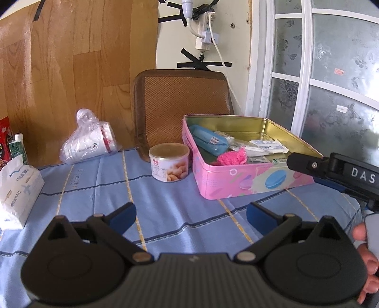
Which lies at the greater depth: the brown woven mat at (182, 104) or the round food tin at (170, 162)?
The brown woven mat, I'd say.

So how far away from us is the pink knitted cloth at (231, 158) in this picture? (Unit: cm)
It's about 34.9 cm away.

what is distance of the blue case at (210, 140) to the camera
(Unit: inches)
Depth: 17.7 in.

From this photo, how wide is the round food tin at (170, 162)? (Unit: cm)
Looks like 7.9 cm.

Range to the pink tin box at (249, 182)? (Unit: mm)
309 mm, roughly.

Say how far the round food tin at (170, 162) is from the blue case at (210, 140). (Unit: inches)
It's about 6.0 in.

